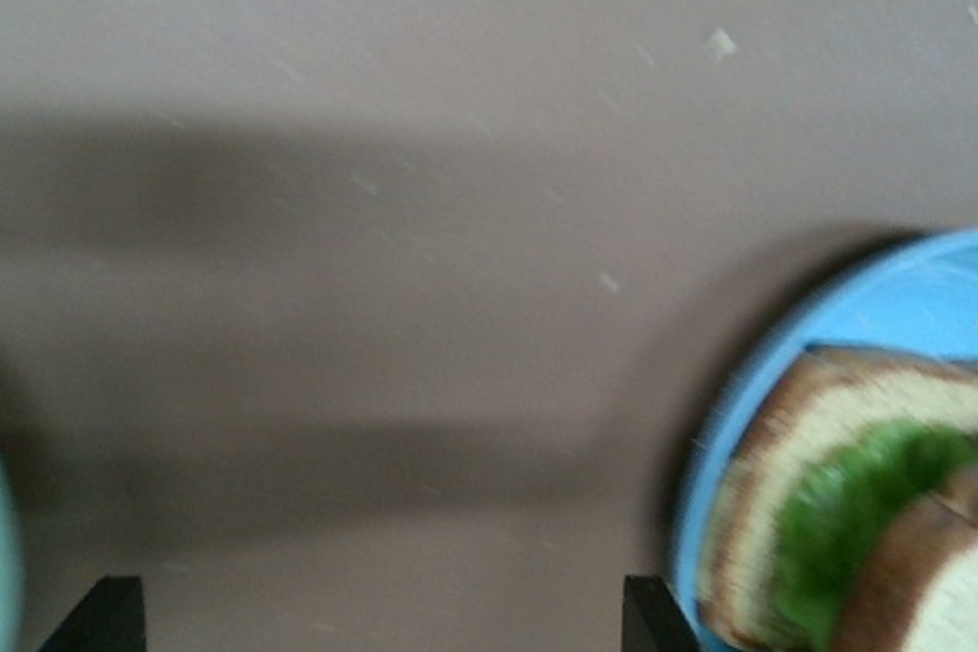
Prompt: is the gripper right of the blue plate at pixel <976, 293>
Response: No.

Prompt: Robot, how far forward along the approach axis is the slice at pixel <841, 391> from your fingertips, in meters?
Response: Around 0.083 m.

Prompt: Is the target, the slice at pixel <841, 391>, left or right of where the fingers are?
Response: Right.

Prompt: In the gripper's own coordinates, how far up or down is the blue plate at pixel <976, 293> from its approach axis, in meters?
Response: Up: 0.049 m.

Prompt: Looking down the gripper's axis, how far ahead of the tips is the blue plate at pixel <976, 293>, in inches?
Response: Around 5.1 in.

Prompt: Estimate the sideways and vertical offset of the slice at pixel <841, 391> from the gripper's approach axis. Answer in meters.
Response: Right: 0.133 m / up: 0.023 m.

